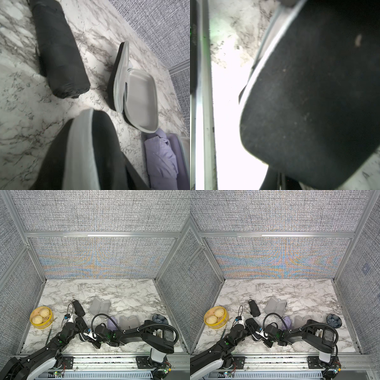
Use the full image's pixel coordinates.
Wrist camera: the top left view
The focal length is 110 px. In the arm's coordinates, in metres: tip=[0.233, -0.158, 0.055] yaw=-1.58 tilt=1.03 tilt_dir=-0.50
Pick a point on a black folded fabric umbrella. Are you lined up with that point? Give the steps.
Black folded fabric umbrella: pixel (60, 54)
Going straight down, the gripper lands at: (62, 153)
Offset right in the picture ≈ -0.027 m
Offset up in the picture ≈ 0.111 m
Picture right, in the arm's axes = (cos(yaw), sin(yaw)) = (cos(-1.58), sin(-1.58)) = (-0.009, -1.000)
Picture up, in the arm's axes = (-sin(yaw), cos(yaw)) = (1.000, -0.009)
Move = offset right · picture right + offset up · picture up = -0.027 · (-0.009, -1.000) + 0.111 · (1.000, -0.009) = (0.111, 0.026) m
Target = tip + move = (0.233, -0.158) + (0.111, 0.026) = (0.344, -0.132) m
Distance to move = √(0.111² + 0.026²) = 0.114 m
Lined up (within 0.02 m)? 0.114 ≥ 0.02, so no
